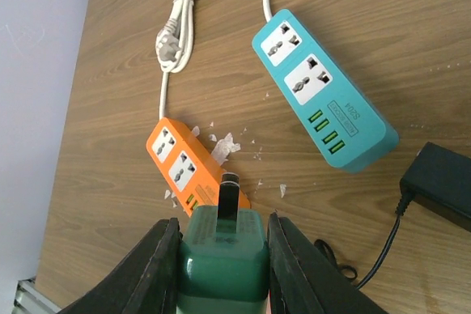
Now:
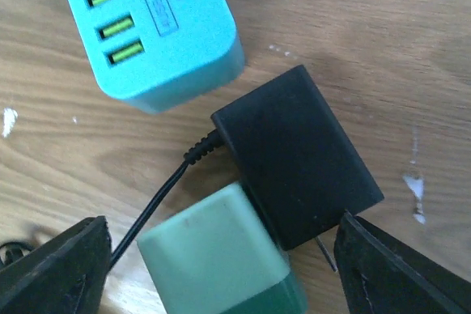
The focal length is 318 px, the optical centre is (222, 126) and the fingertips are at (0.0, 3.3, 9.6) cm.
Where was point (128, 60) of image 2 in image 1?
[338, 150]
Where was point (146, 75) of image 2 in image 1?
[349, 155]
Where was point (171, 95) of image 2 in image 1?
[361, 162]
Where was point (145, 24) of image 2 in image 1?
[342, 133]
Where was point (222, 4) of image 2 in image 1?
[376, 116]
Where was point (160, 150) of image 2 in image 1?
[362, 191]
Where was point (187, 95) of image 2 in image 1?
[370, 160]
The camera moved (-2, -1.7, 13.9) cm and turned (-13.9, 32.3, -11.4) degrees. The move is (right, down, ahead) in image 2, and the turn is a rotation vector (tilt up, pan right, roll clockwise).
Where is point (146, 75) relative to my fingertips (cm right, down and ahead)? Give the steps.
Same point in image 1: (349, 155)
Lens distortion: small
Corrected for the turn = (349, 155) rotated by (13.9, -32.3, 11.4) degrees = (163, 82)
Shift in x = 163 - 146 = 17 px
Pixels from centre = 163 - 222 = -59 px
Depth = (focal length × move right - pixels from centre × move ahead) / shift = (318 × (-2) - (-59) × 13.9) / 17 = (-636 - (-820.1)) / 17 = 184.1 / 17 = 10.8 cm
Right of the camera = (x - centre x) × depth / focal length = (146 - 222) × 10.8 / 318 = -2.6 cm
Down from the camera = (y - centre y) × depth / focal length = (75 - 126) × 10.8 / 318 = -1.7 cm
From the fingertips = (right, down, depth) - fingertips = (-2.6, -1.7, 10.8) - (0.0, 3.3, 9.6) = (-2.6, -5.0, 1.2) cm
Between the fingers? no
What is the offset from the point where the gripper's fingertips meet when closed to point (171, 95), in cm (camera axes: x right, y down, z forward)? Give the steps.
Same point in image 1: (361, 162)
Lens distortion: small
Corrected for the turn = (361, 162) rotated by (13.9, -32.3, 11.4) degrees = (172, 91)
Shift in y = 91 - 95 = -4 px, too small to triangulate
Estimated depth ≈ 11.3 cm
Right of the camera = (x - centre x) × depth / focal length = (171 - 222) × 11.3 / 318 = -1.8 cm
Down from the camera = (y - centre y) × depth / focal length = (95 - 126) × 11.3 / 318 = -1.1 cm
From the fingertips = (right, down, depth) - fingertips = (-1.8, -1.1, 11.3) - (0.0, 3.3, 9.6) = (-1.8, -4.4, 1.7) cm
Between the fingers? no
